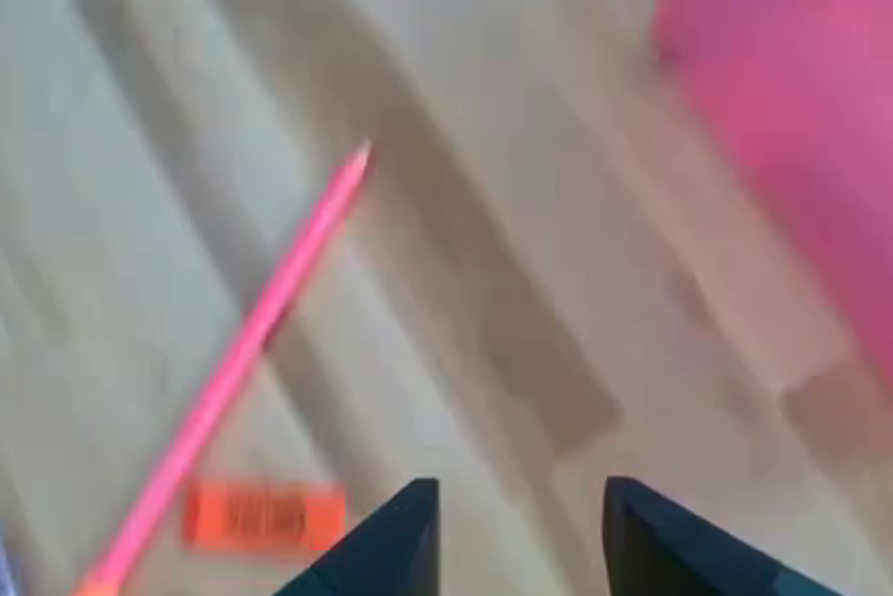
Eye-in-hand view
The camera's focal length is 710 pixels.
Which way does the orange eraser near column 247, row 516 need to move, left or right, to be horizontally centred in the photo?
right

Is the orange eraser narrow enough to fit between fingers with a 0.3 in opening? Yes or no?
no

